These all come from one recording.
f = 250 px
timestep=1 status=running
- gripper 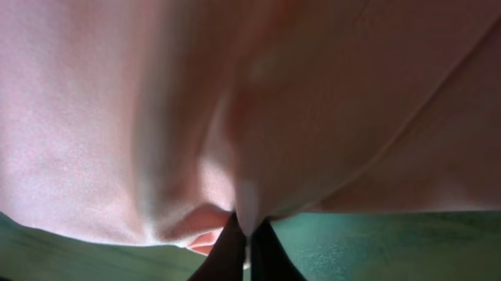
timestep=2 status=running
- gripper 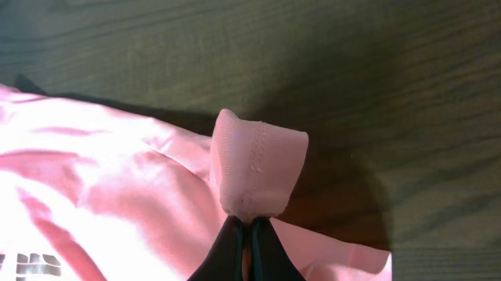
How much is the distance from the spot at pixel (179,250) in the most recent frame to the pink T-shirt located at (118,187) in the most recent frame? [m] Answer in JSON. {"result_m": 0.076}
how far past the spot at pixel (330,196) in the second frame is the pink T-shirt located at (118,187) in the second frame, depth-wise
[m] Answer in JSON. {"result_m": 0.045}
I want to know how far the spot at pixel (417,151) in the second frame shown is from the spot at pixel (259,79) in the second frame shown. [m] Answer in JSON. {"result_m": 0.115}
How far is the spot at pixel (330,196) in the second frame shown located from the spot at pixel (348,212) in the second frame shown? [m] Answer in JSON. {"result_m": 0.015}
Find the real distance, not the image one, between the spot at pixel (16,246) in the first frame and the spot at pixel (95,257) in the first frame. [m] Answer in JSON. {"result_m": 0.094}
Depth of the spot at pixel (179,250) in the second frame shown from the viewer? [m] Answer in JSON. {"result_m": 0.193}
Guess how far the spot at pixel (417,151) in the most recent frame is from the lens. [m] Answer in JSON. {"result_m": 0.157}
